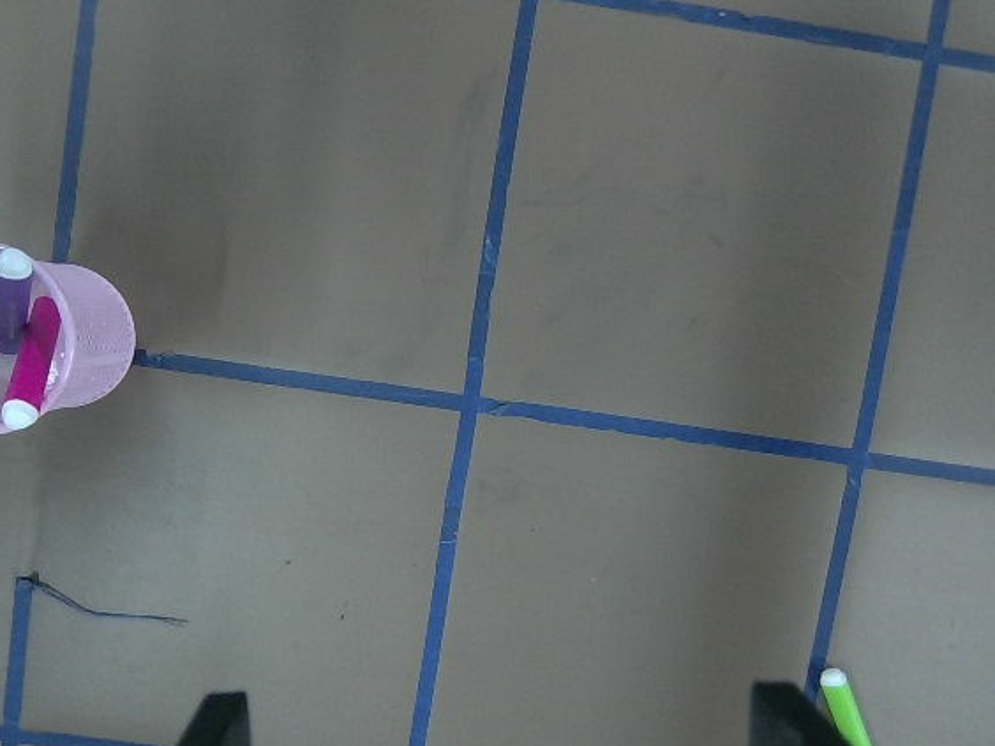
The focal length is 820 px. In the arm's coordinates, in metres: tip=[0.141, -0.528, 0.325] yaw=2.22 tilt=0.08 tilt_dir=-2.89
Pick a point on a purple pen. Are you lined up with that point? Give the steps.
Purple pen: at (13, 263)
Going straight down, the gripper lands at: (439, 486)
Offset right in the image: about -0.189 m
Offset up in the image: about 0.118 m
Image right, in the arm's axes = (cos(yaw), sin(yaw)) = (cos(2.22), sin(2.22)) = (-0.605, 0.797)
Image up, in the arm's axes = (-sin(yaw), cos(yaw)) = (-0.797, -0.605)
Move = offset right * image right + offset up * image up = -0.189 * (-0.605, 0.797) + 0.118 * (-0.797, -0.605) = (0.020, -0.222) m
Target = tip + move = (0.141, -0.528) + (0.020, -0.222) = (0.161, -0.750) m
Length of the move = sqrt(0.020^2 + (-0.222)^2) = 0.223 m
Lined up (within 0.02 m)? 0.223 >= 0.02, so no
